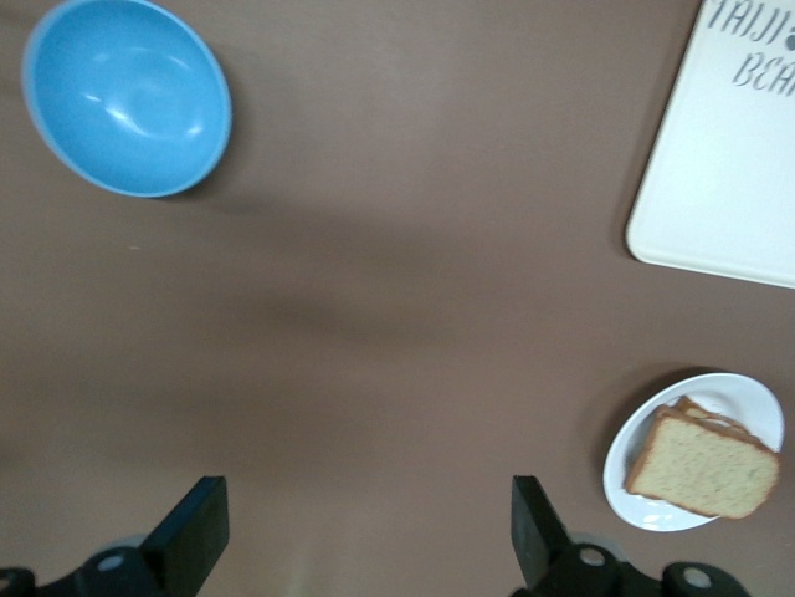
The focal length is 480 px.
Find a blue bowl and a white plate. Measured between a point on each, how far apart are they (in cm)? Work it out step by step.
Blue bowl: at (126, 90), depth ≈ 37.1 cm
White plate: at (729, 394), depth ≈ 55.4 cm
Difference across the image ≈ 65.5 cm
Depth difference = 55.4 - 37.1 = 18.3 cm
Distance = sqrt(difference across the image^2 + depth difference^2) = sqrt(65.5^2 + 18.3^2) = 68.0 cm
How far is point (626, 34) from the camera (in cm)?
42.2
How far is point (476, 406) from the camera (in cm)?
53.3
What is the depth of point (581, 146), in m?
0.45
